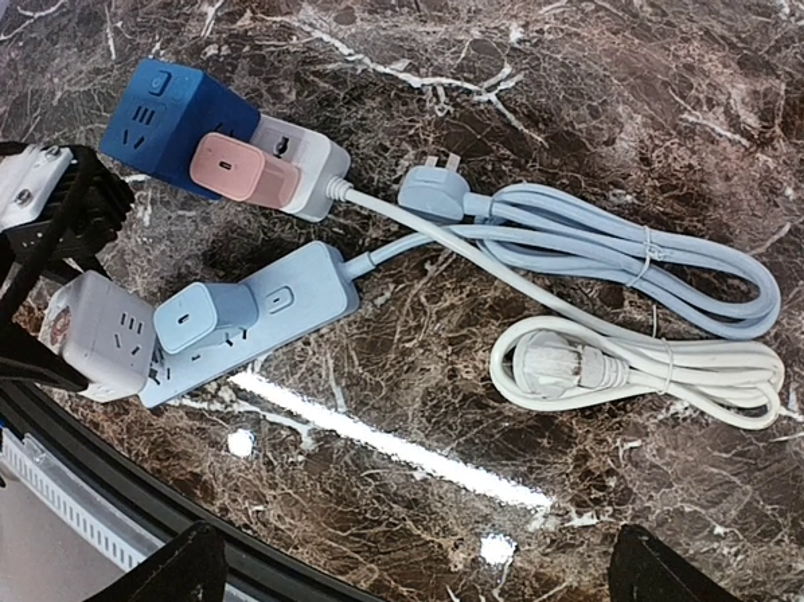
Q: What depth does the camera see the plug at x=434, y=191 at?
(A) 226 millimeters (B) 120 millimeters (C) 424 millimeters (D) 64 millimeters
A: (A) 226 millimeters
Q: Alignment to the pink charger, two components please: lateral and vertical.
(A) left: 92 millimeters, down: 69 millimeters (B) left: 92 millimeters, up: 69 millimeters (C) right: 92 millimeters, down: 69 millimeters (D) right: 92 millimeters, up: 69 millimeters
A: (B) left: 92 millimeters, up: 69 millimeters
Q: How much distance separates the camera from the white adapter at x=97, y=325?
(A) 113 millimeters (B) 378 millimeters (C) 206 millimeters
A: (C) 206 millimeters
Q: how far is the pink charger in front of gripper along the direction its pointing
(A) 334 millimeters (B) 152 millimeters
A: (B) 152 millimeters
Q: In the wrist camera image, what side-to-side and up-down translation aligns the tool tip with the plug at x=434, y=191?
(A) right: 8 millimeters, up: 50 millimeters (B) right: 8 millimeters, down: 50 millimeters
A: (A) right: 8 millimeters, up: 50 millimeters
Q: Please find the distance between the long pale blue power strip at x=297, y=301 and the gripper's fingertips.
(A) 391 millimeters (B) 847 millimeters (C) 180 millimeters (D) 83 millimeters
A: (C) 180 millimeters
